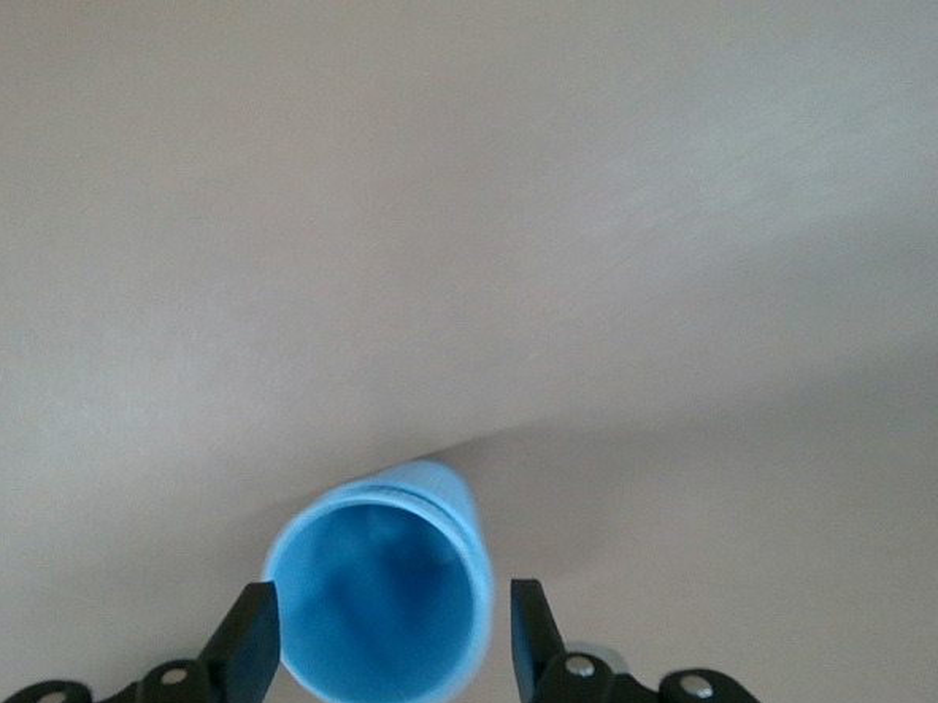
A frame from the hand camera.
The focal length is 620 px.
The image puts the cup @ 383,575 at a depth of 0.309 m.
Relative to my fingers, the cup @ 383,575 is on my left.
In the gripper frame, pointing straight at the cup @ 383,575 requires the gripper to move down.
